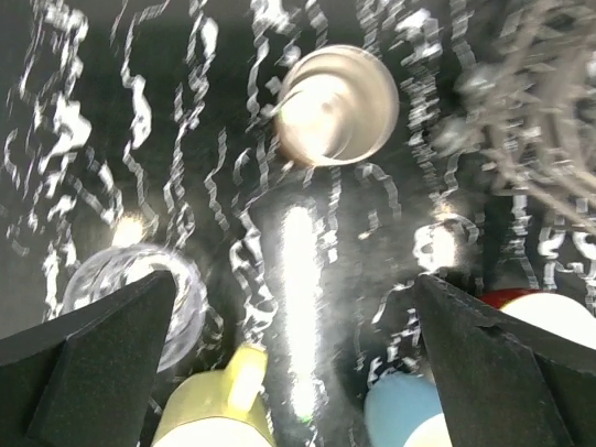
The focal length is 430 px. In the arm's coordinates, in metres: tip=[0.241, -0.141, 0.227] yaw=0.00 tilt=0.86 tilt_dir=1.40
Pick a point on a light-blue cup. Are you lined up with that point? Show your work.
Light-blue cup: pixel (402, 401)
Going straight down, the gripper lands at: (249, 244)
Gap right in the picture ≈ 0.113 m
Gap up in the picture ≈ -0.116 m
Picture right, in the arm's axes = (cos(yaw), sin(yaw)) = (cos(0.00), sin(0.00)) = (1.000, 0.000)
Picture up, in the arm's axes = (-sin(yaw), cos(yaw)) = (0.000, 1.000)
Move = gap right × picture right + gap up × picture up = 0.113 × (1.000, 0.000) + (-0.116) × (0.000, 1.000) = (0.113, -0.116) m
Target = tip + move = (0.241, -0.141) + (0.113, -0.116) = (0.354, -0.257) m
Distance to move = √(0.113² + (-0.116)²) = 0.162 m
Lined up (within 0.02 m)? 0.162 ≥ 0.02, so no
